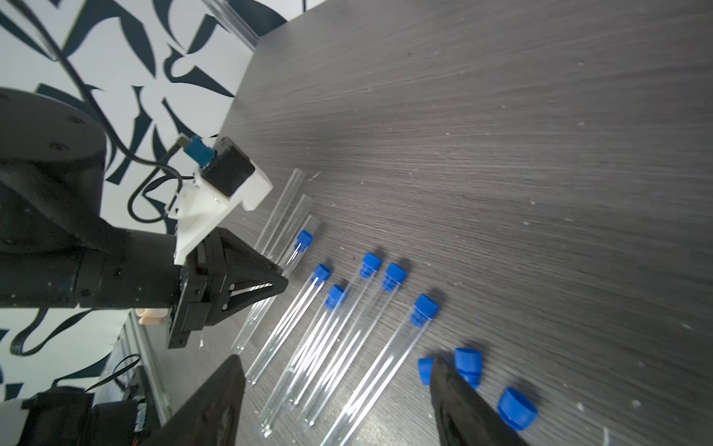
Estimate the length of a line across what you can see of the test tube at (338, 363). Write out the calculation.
True size ≈ 16.2 cm
Endpoints: (303, 420), (399, 267)
Size in the image = √((399 - 303)² + (420 - 267)²) = 181 px
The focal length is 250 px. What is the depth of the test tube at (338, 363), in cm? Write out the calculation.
Depth = focal length × true size / size in the image = 250 × 16.2 / 181 = 22.4 cm
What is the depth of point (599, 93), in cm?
16.7
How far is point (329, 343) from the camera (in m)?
0.242
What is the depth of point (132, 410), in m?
0.385
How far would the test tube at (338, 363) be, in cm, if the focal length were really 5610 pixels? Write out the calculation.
Depth = focal length × true size / size in the image = 5610 × 16.2 / 181 = 502.1 cm
